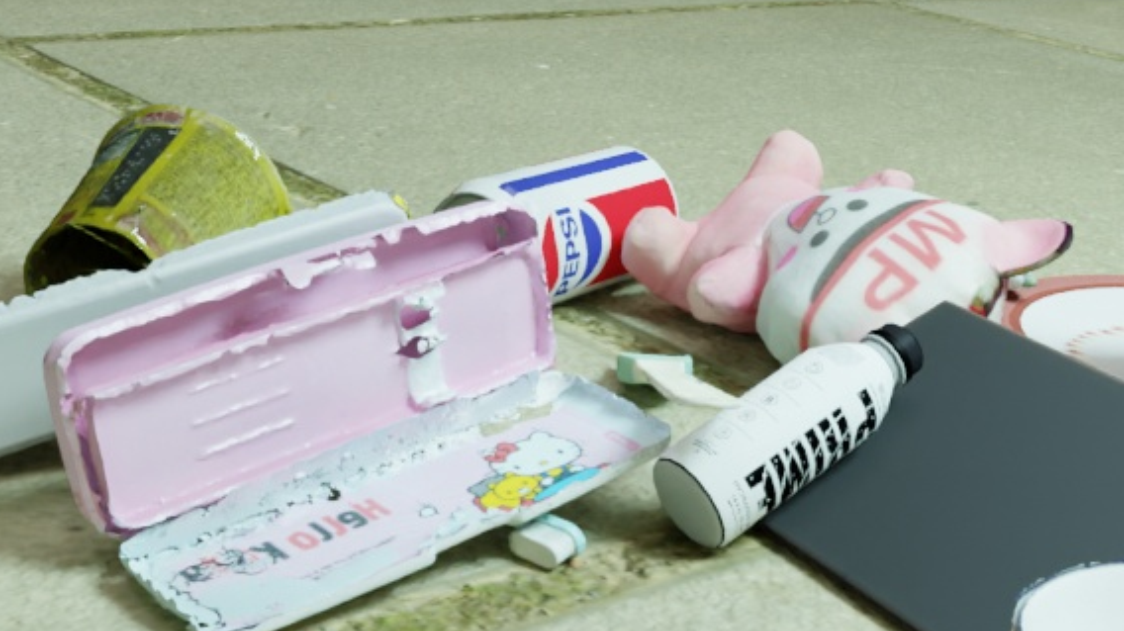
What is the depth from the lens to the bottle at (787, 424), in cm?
68.3
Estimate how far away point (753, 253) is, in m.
0.82
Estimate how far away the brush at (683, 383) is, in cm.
73.3
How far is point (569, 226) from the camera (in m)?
0.89
